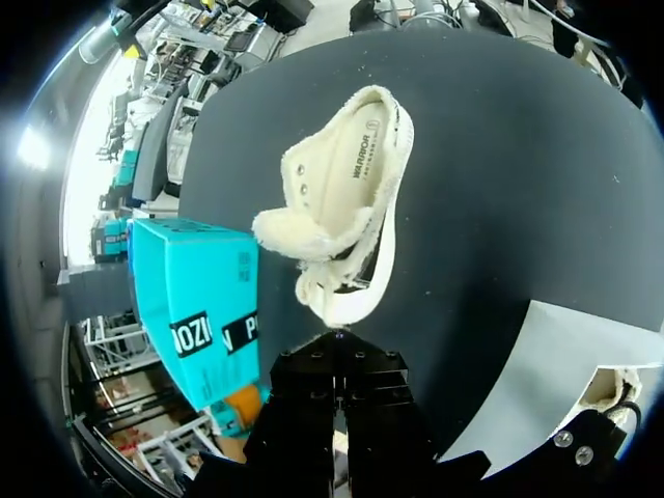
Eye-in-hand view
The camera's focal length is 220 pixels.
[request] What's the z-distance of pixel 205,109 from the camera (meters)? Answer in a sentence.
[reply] Pixel 205,109 lies at roughly 0.462 m from the camera.
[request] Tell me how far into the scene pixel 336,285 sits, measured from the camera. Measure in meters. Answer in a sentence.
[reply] The estimated depth of pixel 336,285 from the camera is 0.165 m.
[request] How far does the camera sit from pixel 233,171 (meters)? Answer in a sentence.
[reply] The estimated depth of pixel 233,171 from the camera is 0.370 m.
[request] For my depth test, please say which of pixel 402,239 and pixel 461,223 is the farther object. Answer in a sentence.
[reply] Comparing pixel 402,239 with pixel 461,223, the object at greater depth is pixel 402,239.
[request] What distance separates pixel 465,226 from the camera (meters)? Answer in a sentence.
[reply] From the viewpoint of this photo, pixel 465,226 is 0.196 m away.
